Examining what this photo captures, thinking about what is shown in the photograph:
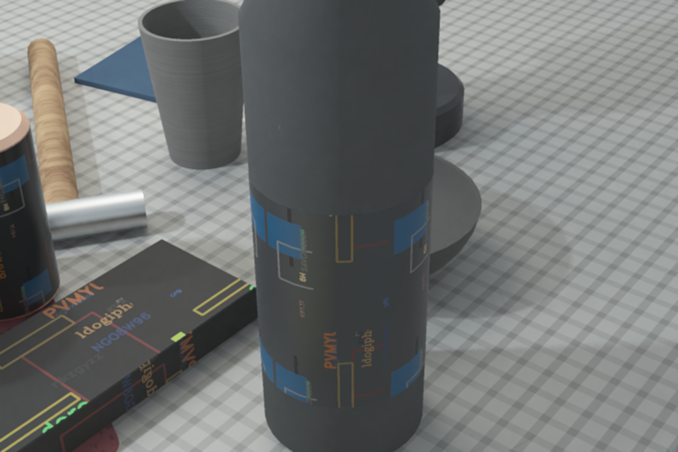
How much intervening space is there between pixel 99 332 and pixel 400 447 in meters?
0.183

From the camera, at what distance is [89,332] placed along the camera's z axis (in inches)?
24.08

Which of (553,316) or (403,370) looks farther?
(553,316)

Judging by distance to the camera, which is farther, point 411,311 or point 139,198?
point 139,198

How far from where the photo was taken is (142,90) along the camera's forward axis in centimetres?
91.0

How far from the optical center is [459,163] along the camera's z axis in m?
0.814

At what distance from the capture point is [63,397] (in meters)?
0.567

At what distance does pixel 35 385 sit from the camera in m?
0.575

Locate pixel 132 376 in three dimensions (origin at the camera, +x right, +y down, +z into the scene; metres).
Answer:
(-0.113, 0.082, 0.584)

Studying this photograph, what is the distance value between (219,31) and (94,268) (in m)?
0.215

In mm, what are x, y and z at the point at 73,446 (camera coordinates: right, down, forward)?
(-140, 117, 566)

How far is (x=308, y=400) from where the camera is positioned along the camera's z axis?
21.22 inches

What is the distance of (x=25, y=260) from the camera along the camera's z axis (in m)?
0.640

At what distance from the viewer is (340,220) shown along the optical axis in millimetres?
474

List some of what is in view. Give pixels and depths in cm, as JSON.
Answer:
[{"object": "cup", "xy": [196, 79], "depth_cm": 75.9}]

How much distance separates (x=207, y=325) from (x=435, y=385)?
0.445ft

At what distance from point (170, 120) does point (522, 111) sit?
291 mm

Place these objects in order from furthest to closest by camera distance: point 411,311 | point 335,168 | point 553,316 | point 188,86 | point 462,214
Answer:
point 188,86 > point 462,214 > point 553,316 > point 411,311 > point 335,168
